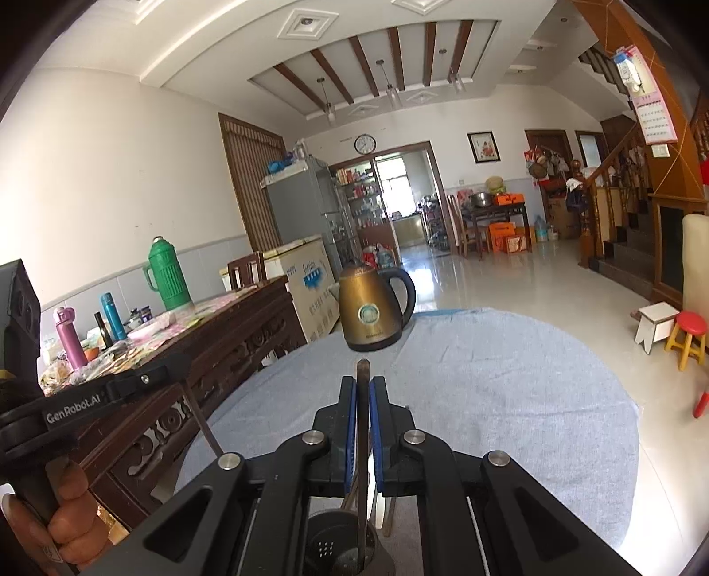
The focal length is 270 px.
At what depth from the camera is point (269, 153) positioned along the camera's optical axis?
2.990m

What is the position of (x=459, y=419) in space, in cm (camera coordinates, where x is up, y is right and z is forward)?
(-16.8, 15.8, 38.6)

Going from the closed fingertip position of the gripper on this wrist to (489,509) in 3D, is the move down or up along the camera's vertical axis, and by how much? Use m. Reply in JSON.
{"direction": "down", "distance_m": 0.017}

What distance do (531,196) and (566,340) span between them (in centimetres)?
446.2

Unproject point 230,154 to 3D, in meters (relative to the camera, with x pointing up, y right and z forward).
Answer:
(1.595, -1.296, 2.203)

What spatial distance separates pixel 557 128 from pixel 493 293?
3851 mm

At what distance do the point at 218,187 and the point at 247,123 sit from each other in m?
1.222

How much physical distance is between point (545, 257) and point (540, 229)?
3.554 ft

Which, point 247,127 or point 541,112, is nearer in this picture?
point 247,127

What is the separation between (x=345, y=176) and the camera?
420.2 cm

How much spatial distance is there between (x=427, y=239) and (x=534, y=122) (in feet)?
10.053

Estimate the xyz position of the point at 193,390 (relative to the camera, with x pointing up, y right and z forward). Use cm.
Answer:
(-18.7, -39.5, 54.7)

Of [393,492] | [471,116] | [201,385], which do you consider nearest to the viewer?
[393,492]

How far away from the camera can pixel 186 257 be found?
1658 mm

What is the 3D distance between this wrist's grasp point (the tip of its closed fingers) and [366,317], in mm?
535

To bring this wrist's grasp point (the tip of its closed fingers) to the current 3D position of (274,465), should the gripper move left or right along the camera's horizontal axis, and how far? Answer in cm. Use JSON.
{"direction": "left", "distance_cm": 2.5}

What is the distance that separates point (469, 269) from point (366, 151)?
2.566 metres

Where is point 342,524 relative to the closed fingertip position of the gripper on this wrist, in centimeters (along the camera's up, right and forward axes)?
(-15.4, -1.5, 6.1)

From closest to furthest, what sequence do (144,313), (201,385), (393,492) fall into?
(393,492)
(201,385)
(144,313)

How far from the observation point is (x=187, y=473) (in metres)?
0.380

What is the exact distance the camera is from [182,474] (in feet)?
1.241

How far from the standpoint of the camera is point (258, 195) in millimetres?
2668

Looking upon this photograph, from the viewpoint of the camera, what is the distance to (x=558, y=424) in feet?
0.964

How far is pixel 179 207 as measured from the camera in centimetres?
159.1

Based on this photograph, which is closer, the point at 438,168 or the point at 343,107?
the point at 343,107

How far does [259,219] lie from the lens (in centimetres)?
263.7

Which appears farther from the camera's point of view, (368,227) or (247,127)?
(368,227)
